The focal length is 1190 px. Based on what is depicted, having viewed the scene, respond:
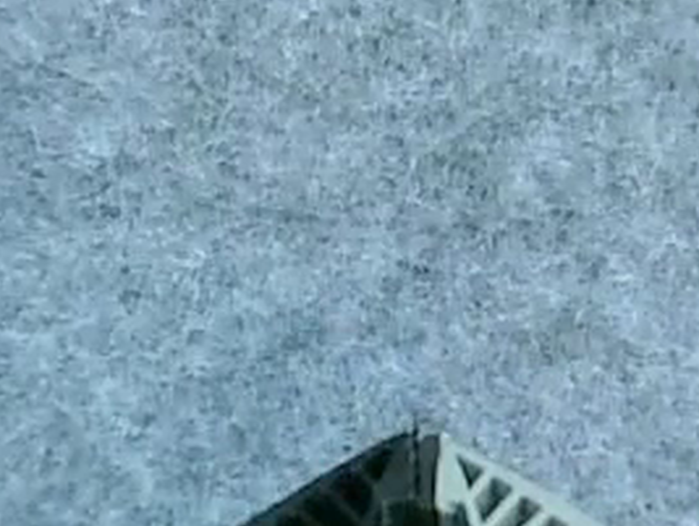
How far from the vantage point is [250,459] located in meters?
0.127

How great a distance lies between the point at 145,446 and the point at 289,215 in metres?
0.029

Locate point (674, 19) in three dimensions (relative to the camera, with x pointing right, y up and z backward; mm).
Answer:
(36, 27, -128)

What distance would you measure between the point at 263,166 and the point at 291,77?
0.033 ft

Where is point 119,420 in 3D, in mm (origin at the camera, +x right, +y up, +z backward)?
(-24, -17, -128)

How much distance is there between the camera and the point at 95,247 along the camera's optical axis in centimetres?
13.0

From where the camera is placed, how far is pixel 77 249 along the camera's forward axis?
13.0 cm

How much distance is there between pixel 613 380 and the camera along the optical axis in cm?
12.5

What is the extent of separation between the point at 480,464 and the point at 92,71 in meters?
0.059

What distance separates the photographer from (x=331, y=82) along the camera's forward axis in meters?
0.129

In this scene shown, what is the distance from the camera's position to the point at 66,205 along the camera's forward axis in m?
0.130

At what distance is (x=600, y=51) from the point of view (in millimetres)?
128

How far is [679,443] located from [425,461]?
0.027m

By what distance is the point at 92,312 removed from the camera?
5.08 inches

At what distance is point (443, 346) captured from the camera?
0.126 m

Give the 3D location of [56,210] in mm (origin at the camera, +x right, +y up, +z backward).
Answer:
(-31, 6, -130)

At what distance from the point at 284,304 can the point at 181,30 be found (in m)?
0.032
